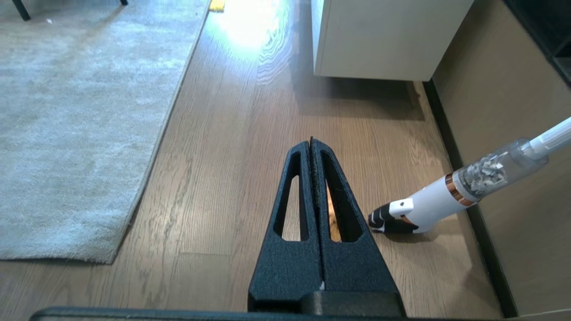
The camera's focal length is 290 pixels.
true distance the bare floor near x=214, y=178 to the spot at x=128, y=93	47.6 centimeters.
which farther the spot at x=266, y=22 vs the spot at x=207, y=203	The spot at x=266, y=22.
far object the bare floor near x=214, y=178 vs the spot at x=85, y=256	The bare floor near x=214, y=178.
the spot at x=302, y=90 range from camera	103.6 centimeters.
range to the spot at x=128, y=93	98.8 centimeters.
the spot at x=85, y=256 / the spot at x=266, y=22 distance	110.8 centimeters.
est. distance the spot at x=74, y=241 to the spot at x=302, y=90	80.2 centimeters.
